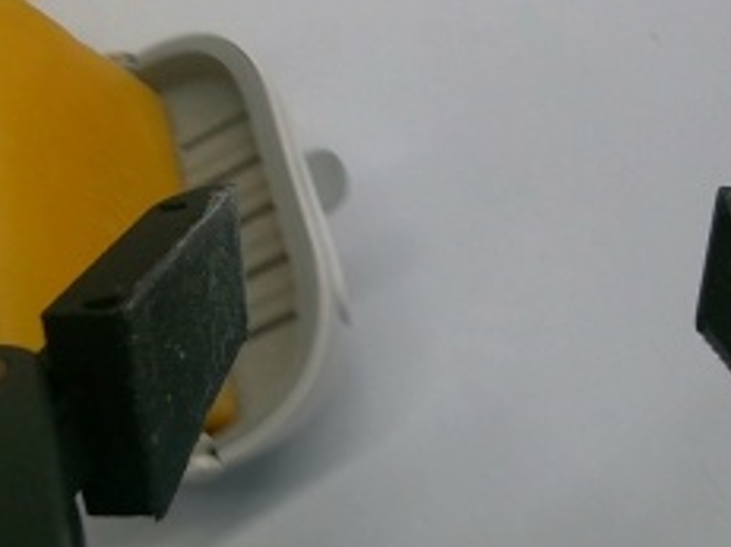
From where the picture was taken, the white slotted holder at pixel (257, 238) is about 200 mm away.
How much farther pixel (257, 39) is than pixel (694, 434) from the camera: 56 mm.
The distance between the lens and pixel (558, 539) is 208 mm.
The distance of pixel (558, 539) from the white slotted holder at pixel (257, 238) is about 128 mm.
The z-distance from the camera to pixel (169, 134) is 218 mm.
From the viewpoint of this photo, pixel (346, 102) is 268 mm away.
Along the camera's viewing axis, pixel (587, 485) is 215 mm out.
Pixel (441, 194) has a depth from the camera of 253 mm.
